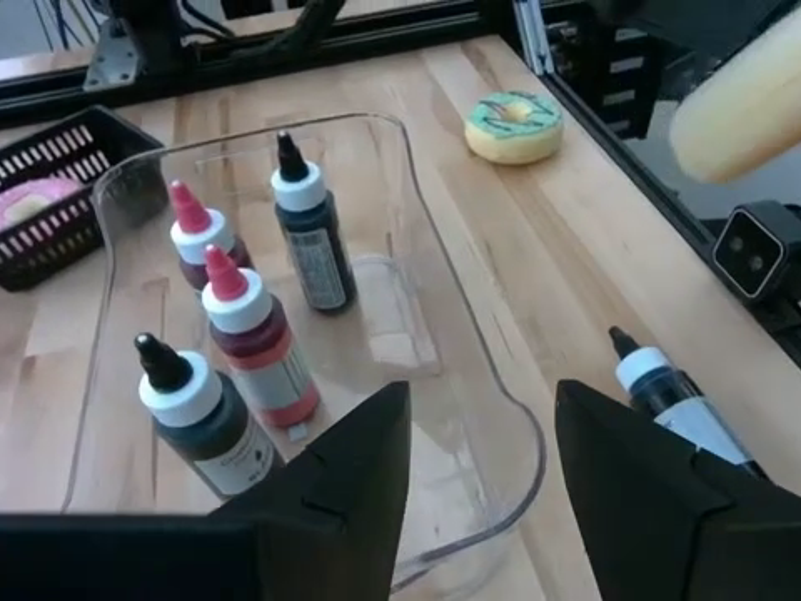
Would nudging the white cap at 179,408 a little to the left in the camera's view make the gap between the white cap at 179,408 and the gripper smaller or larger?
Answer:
larger
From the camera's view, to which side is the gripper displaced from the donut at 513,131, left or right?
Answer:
left
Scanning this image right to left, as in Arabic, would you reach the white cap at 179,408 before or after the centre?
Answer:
after
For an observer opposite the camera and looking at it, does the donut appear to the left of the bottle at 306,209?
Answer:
yes
